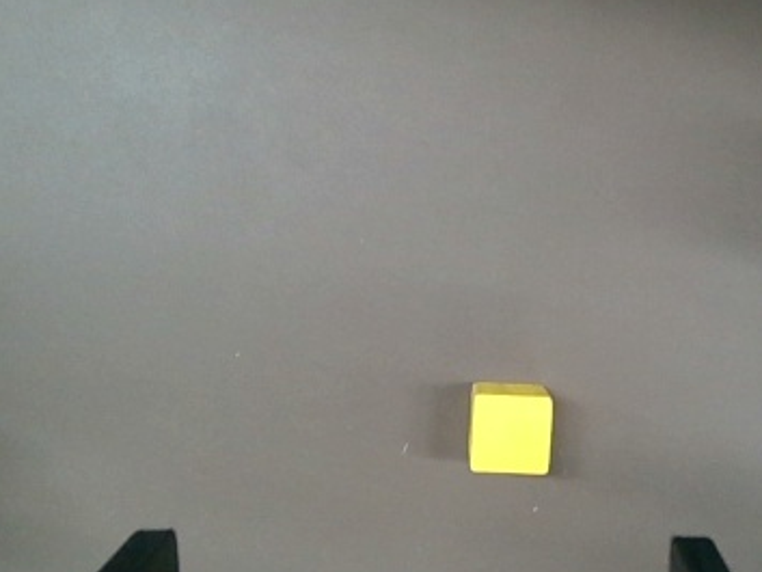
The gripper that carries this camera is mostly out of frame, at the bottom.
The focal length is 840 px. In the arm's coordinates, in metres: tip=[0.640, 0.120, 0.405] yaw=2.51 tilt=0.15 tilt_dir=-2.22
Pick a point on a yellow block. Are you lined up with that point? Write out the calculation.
Yellow block: pixel (512, 428)
Spot straight below the gripper: (465, 359)
Offset right in the image ≈ 0.030 m
Offset up in the image ≈ -0.039 m
Image right, in the arm's axes = (cos(yaw), sin(yaw)) = (cos(2.51), sin(2.51)) = (-0.807, 0.590)
Image up, in the arm's axes = (-sin(yaw), cos(yaw)) = (-0.590, -0.807)
Move = offset right × image right + offset up × image up = 0.030 × (-0.807, 0.590) + (-0.039) × (-0.590, -0.807) = (-0.001, 0.049) m
New position = tip + move = (0.640, 0.120) + (-0.001, 0.049) = (0.639, 0.169) m
Length of the move = √((-0.001)² + 0.049²) = 0.049 m
Lined up (within 0.02 m)? 0.049 ≥ 0.02, so no
